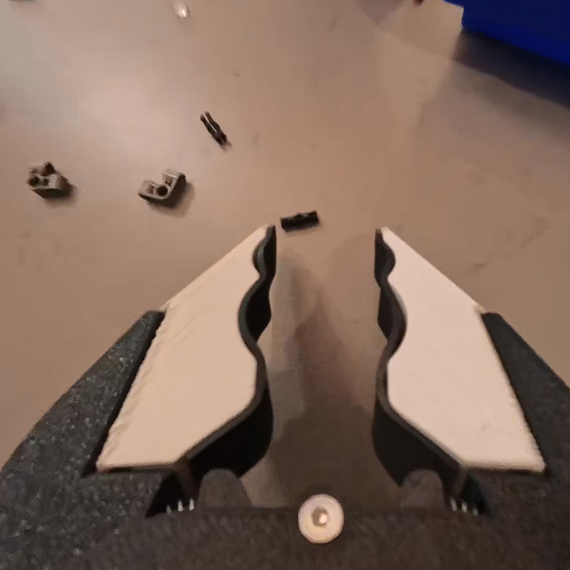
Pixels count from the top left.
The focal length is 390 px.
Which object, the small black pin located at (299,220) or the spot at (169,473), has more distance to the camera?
The small black pin located at (299,220), by depth.
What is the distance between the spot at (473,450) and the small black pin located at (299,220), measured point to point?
I get 11.9 cm.
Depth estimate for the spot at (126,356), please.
The camera is 8.7 cm from the spot at (126,356).
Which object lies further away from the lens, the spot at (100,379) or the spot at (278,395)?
The farther one is the spot at (278,395).
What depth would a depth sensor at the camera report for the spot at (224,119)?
Somewhere near 18.9 cm.
